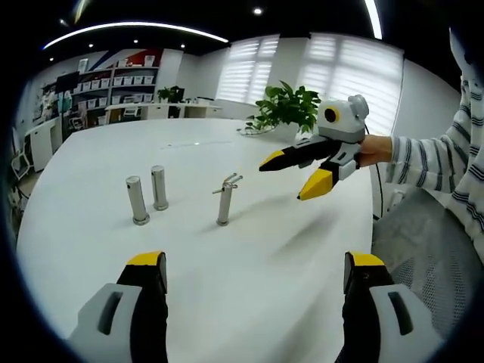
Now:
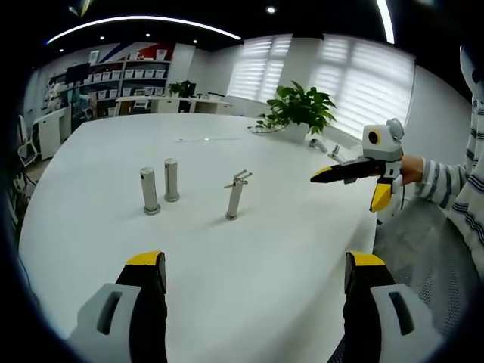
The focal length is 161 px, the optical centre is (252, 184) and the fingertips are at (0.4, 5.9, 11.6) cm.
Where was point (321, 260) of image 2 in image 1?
[319, 261]
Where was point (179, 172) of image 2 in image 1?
[166, 180]
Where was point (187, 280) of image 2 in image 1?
[183, 285]
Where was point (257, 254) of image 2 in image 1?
[251, 260]
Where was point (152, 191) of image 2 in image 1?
[139, 200]
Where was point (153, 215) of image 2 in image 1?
[143, 225]
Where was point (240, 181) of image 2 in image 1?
[229, 186]
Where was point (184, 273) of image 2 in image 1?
[180, 279]
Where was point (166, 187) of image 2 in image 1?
[154, 195]
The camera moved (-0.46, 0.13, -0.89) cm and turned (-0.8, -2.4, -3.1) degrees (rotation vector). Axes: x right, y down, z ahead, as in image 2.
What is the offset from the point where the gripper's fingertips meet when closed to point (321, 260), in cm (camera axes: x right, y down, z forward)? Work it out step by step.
Match in image 1: (319, 261)
Lens distortion: too large to triangulate
Depth: about 20.1 cm
Right of the camera: about 9.9 cm
Down from the camera: about 11.0 cm
Offset = (right, down, depth) - fingertips = (9.9, 11.0, 20.1) - (0.4, 5.9, 11.6) = (9.5, 5.1, 8.5) cm
Between the fingers? no
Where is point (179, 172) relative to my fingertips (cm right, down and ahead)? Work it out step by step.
Match in image 1: (166, 180)
Lens distortion: small
Corrected for the turn = (166, 180) rotated by (0.8, 2.4, 3.1) degrees = (175, 173)
Parallax in x = 175 - 179 = -4 px, too small to triangulate
Depth: about 30.8 cm
Right of the camera: about -15.2 cm
Down from the camera: about -2.5 cm
Offset = (right, down, depth) - fingertips = (-15.2, -2.5, 30.8) - (0.4, 5.9, 11.6) = (-15.6, -8.4, 19.2) cm
Between the fingers? no
